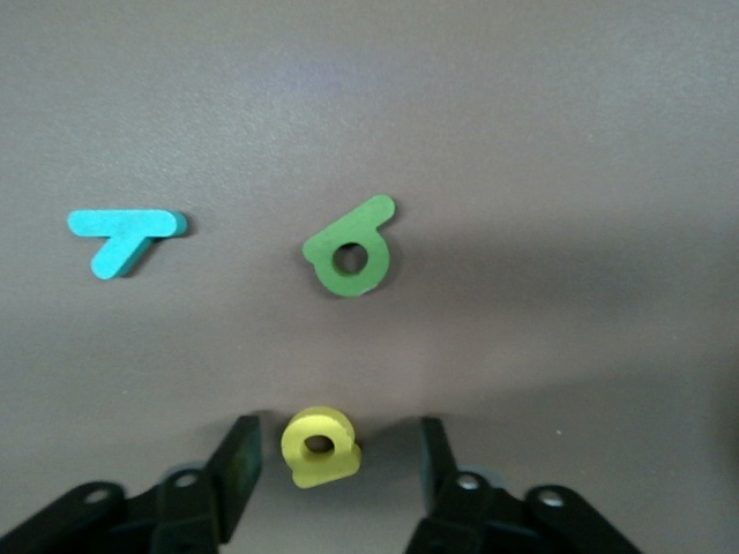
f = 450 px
Give the depth of pixel <662, 354> relative to the camera. No need to be exact.
15 centimetres
From where this photo was taken, how far away is the green letter? No need to be exact. If it isn't there, say None.
15 centimetres
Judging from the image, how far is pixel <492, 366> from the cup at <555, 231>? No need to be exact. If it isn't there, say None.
None
Point to a yellow round-bowled letter, then give the depth in cm. If it isn't there, say None.
<321, 447>, 16 centimetres
